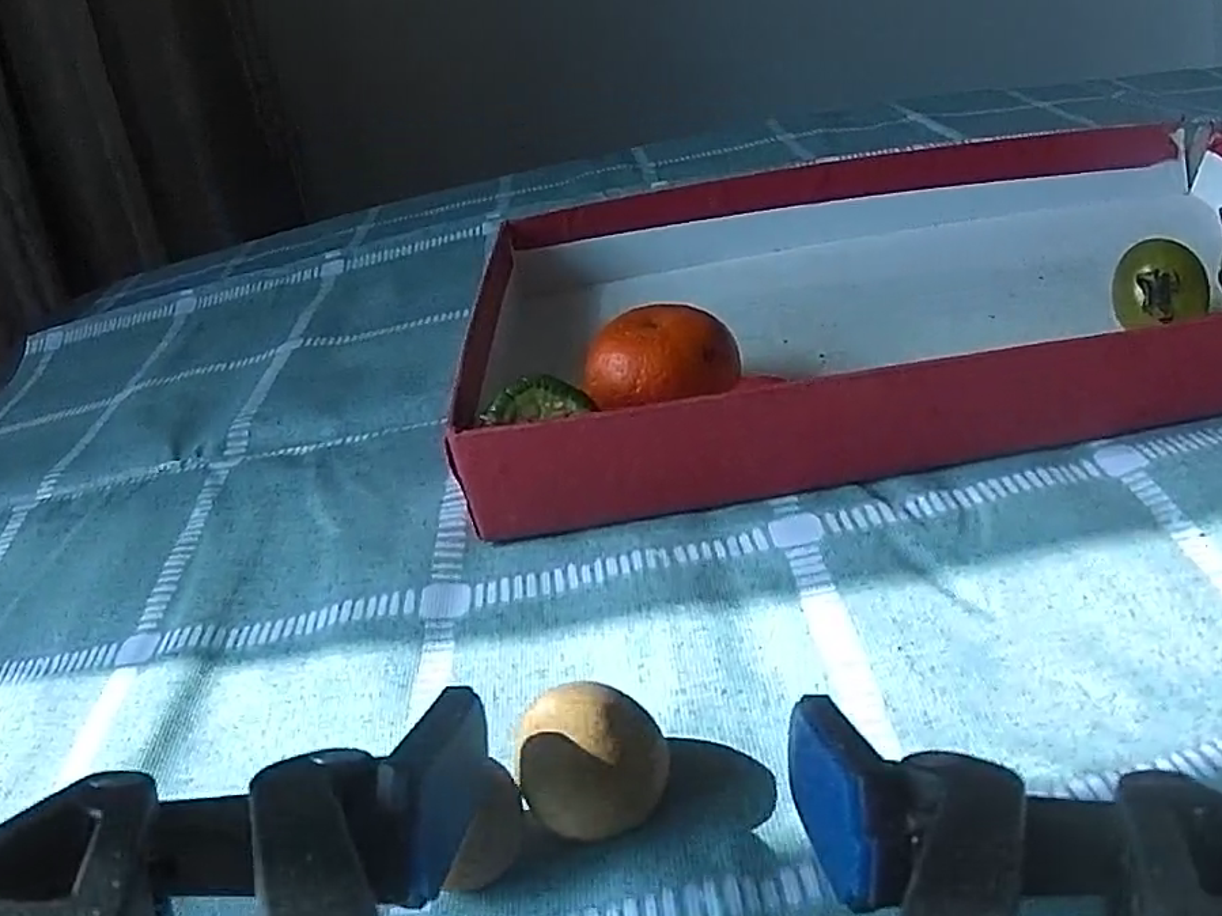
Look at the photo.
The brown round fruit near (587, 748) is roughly 1 inch across.
